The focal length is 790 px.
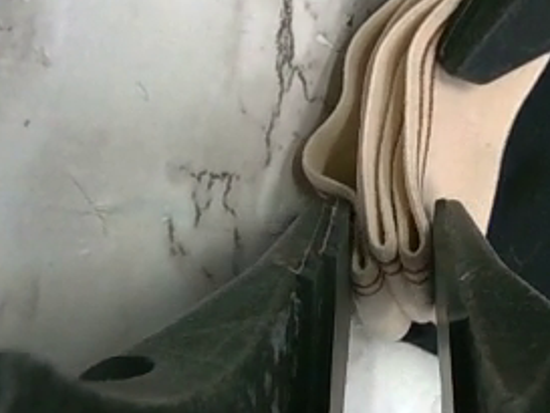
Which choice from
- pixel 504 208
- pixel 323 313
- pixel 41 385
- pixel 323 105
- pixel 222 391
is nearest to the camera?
pixel 41 385

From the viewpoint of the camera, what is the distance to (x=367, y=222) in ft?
0.481

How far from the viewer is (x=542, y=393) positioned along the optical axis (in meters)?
0.036

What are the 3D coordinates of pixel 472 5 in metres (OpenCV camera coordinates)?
(0.037, -0.038, 0.143)

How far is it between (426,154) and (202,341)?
0.250ft

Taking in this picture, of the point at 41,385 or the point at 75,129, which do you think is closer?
the point at 41,385

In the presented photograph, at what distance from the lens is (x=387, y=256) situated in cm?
14.5

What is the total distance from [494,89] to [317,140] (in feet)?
0.129

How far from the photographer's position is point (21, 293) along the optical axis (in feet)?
0.417

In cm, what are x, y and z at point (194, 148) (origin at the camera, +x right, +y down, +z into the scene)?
(-1.3, -1.0, 14.1)

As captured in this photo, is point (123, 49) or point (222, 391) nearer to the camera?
point (222, 391)

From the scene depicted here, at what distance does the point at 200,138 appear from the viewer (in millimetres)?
141

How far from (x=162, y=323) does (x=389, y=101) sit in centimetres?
5.7

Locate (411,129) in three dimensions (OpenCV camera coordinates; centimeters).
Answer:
(2.6, -1.4, 14.6)

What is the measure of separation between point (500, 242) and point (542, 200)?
0.020 meters

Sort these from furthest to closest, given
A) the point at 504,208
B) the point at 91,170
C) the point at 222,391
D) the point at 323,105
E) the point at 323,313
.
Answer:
the point at 504,208, the point at 323,105, the point at 91,170, the point at 323,313, the point at 222,391

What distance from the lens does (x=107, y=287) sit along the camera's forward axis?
135 millimetres

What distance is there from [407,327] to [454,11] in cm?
6.4

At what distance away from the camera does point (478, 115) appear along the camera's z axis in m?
0.157

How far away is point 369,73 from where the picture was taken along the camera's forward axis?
0.148m

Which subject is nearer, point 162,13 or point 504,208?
point 162,13

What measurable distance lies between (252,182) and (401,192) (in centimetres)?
2.8

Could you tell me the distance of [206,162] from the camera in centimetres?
14.2
